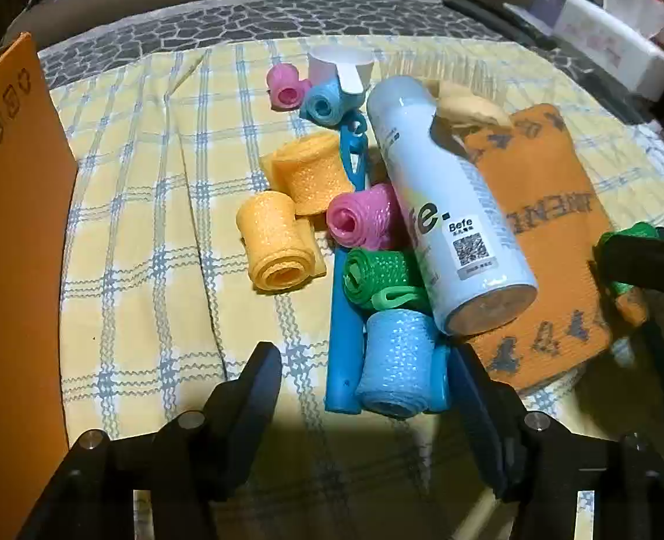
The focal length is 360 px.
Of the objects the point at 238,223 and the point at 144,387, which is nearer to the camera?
the point at 144,387

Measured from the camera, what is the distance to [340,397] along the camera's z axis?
0.380 feet

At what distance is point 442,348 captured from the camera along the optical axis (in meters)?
0.110

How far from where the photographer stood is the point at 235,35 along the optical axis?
289mm

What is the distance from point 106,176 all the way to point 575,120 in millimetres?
359

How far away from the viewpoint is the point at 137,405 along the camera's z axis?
0.108m

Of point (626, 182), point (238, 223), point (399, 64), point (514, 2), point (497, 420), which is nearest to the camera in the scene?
point (497, 420)

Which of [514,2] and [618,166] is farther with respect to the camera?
[514,2]

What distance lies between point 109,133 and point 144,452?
20.6 cm

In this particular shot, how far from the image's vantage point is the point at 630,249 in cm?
10.0

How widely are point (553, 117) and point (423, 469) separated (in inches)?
6.89

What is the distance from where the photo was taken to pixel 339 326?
0.131 m

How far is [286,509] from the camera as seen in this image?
9.6 cm

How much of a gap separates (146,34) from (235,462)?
429mm

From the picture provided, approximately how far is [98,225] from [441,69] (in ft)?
0.923

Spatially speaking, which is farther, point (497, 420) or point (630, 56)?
point (630, 56)

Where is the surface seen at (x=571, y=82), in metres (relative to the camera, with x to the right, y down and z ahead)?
(0.263, -0.210, 0.295)

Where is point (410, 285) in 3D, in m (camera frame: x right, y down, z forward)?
(0.026, 0.005, 0.119)

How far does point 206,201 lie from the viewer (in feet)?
0.544

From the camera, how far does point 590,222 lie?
0.440 ft

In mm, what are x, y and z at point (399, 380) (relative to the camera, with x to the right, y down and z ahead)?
(20, 34, 105)

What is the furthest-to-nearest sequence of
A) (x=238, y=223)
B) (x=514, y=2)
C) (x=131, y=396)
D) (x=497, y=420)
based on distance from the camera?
(x=514, y=2), (x=238, y=223), (x=131, y=396), (x=497, y=420)

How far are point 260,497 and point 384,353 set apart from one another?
0.207ft
